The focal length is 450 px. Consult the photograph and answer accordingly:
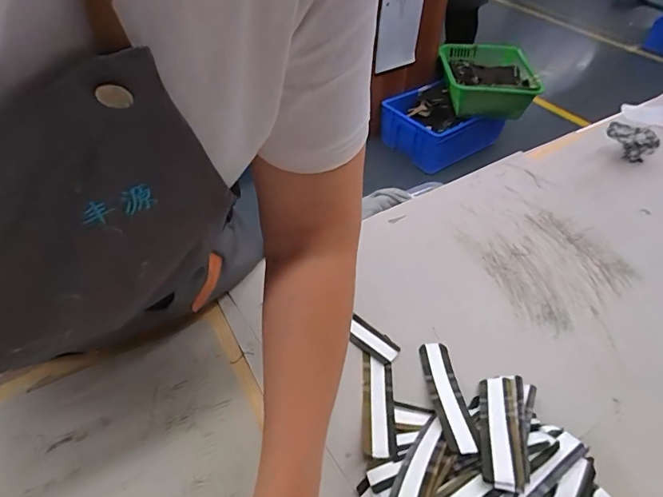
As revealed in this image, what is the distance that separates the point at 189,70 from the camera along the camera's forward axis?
0.214 metres

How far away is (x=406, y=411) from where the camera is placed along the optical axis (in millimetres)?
456

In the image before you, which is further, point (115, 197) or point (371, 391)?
point (371, 391)

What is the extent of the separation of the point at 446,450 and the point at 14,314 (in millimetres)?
346

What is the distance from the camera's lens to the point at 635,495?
0.419 meters

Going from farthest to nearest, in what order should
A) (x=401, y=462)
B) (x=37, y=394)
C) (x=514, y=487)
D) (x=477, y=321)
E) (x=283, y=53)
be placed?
1. (x=477, y=321)
2. (x=37, y=394)
3. (x=401, y=462)
4. (x=514, y=487)
5. (x=283, y=53)

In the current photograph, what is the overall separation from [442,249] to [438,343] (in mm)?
154

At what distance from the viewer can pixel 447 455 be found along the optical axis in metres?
0.399

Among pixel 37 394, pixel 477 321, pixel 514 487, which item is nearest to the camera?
pixel 514 487

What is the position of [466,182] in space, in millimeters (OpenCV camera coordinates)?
(210, -103, 710)

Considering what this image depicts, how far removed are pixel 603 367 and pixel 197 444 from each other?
17.26 inches

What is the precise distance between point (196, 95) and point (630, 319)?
567 millimetres

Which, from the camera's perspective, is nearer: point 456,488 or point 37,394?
point 456,488

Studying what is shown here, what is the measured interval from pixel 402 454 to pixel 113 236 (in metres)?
0.313

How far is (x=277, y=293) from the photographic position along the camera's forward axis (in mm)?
345

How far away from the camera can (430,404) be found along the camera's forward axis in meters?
0.467

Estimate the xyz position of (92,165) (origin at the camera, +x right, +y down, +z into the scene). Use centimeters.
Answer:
(-11.3, -3.9, 21.4)

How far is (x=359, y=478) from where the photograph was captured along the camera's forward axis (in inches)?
16.42

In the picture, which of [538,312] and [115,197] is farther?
[538,312]

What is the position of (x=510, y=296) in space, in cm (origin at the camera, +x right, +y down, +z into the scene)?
(22.4, 6.1, 57.0)

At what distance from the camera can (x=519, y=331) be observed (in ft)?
1.751

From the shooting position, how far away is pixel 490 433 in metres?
0.405
